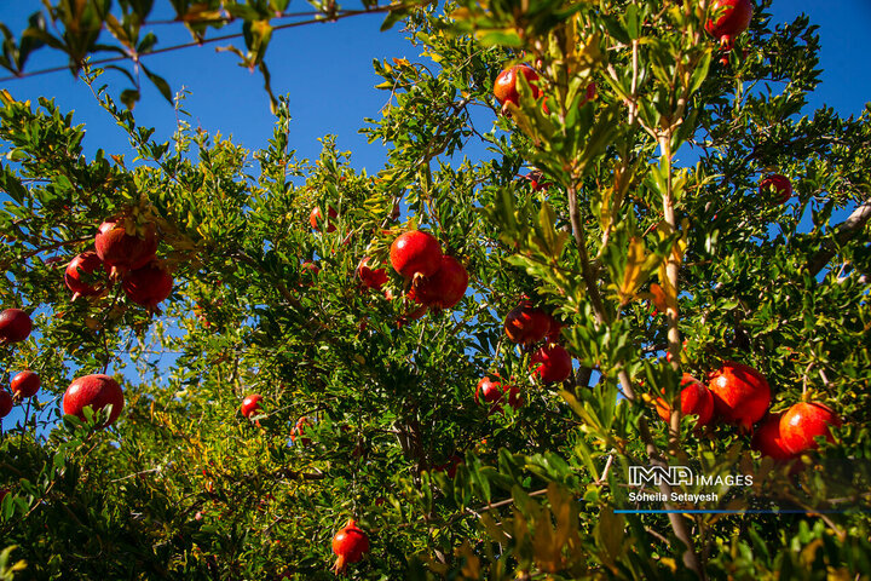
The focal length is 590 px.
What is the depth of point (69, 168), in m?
0.965
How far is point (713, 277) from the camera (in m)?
1.009
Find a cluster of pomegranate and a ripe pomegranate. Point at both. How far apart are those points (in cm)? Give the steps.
Cluster of pomegranate: at (753, 409), depth ~ 80.5 cm
Ripe pomegranate: at (739, 393), depth ~ 79.9 cm
Offset in the image plane ~ 3.1 cm
Depth offset = 80.5 - 79.9 = 0.6 cm
Straight-line distance = sqrt(offset in the image plane**2 + depth offset**2) = sqrt(3.1**2 + 0.6**2) = 3.2 cm
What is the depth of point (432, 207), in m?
1.054
